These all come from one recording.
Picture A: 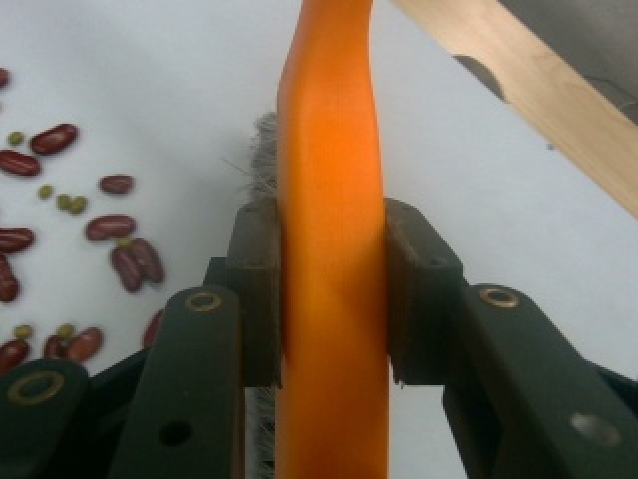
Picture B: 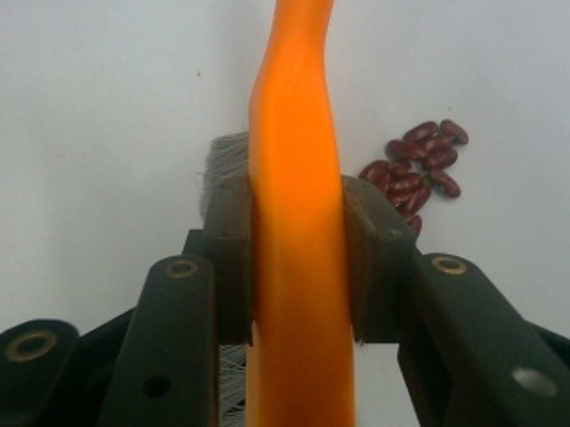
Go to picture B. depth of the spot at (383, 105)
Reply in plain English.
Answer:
The camera is 17.3 centimetres from the spot at (383, 105).
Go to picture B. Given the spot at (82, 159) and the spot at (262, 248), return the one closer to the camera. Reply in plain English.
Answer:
Closer: the spot at (262, 248)
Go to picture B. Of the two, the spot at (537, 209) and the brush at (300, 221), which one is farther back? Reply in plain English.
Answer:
That would be the spot at (537, 209).
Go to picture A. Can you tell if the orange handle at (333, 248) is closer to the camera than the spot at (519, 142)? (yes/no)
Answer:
yes
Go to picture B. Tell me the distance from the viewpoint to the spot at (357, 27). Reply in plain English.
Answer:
About 18.5 centimetres.
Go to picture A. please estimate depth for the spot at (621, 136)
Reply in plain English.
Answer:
It's 31.2 centimetres away.
